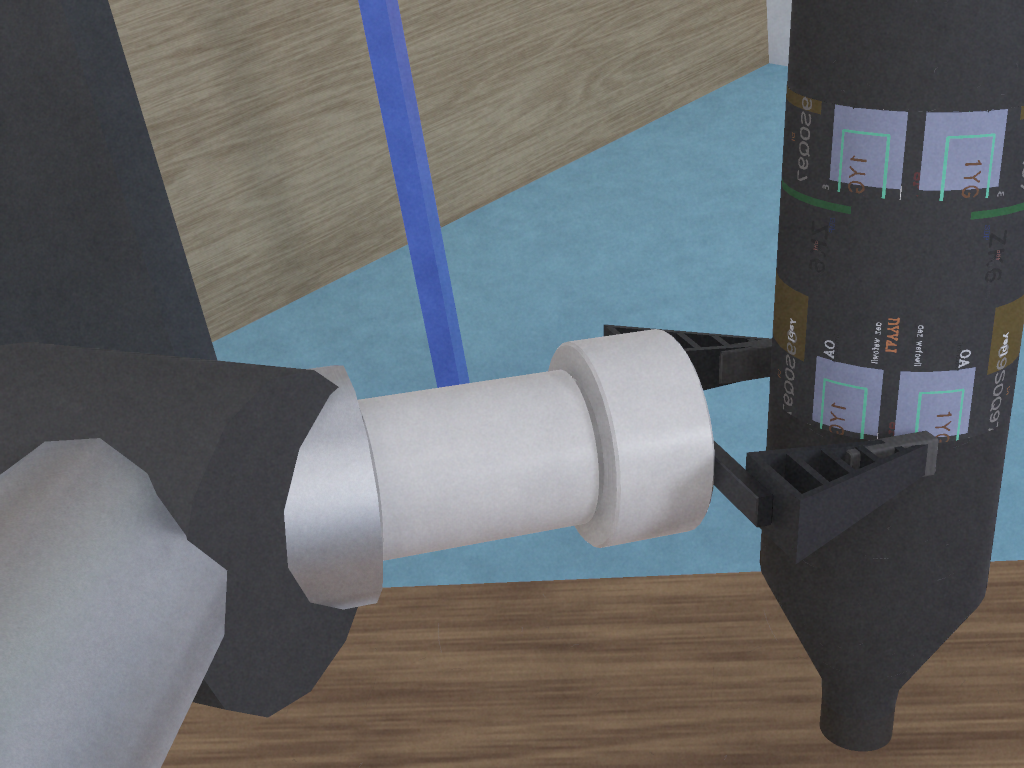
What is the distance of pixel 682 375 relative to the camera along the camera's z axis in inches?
17.20

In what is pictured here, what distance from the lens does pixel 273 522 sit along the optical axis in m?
0.386

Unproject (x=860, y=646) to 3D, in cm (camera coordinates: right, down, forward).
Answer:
(13.2, 10.0, 49.5)

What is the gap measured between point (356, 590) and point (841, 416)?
0.179 metres

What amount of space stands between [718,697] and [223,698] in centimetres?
34.6

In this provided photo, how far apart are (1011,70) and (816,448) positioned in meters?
0.133

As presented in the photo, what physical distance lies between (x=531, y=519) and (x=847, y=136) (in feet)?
0.532

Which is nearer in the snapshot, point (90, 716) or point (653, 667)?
point (90, 716)

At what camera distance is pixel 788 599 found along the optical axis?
1.647 ft

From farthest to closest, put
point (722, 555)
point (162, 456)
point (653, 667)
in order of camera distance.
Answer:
point (722, 555), point (653, 667), point (162, 456)

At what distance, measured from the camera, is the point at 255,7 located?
2.678 m

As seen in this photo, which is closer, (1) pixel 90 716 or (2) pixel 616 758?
(1) pixel 90 716

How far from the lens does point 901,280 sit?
0.430 metres

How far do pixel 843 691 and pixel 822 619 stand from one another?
5.4cm

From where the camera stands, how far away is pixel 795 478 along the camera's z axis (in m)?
0.423

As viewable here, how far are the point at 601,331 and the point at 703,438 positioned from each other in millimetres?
2224

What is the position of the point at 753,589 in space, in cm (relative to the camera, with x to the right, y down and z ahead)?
(13.3, 11.3, 71.9)

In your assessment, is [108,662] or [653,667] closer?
[108,662]

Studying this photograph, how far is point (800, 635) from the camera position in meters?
0.520

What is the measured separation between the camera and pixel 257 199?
2822 mm

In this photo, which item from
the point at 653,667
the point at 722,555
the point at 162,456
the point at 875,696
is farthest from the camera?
the point at 722,555

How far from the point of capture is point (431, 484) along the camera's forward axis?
417 mm

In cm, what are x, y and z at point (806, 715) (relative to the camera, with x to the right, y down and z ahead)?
(14.4, 16.2, 63.6)
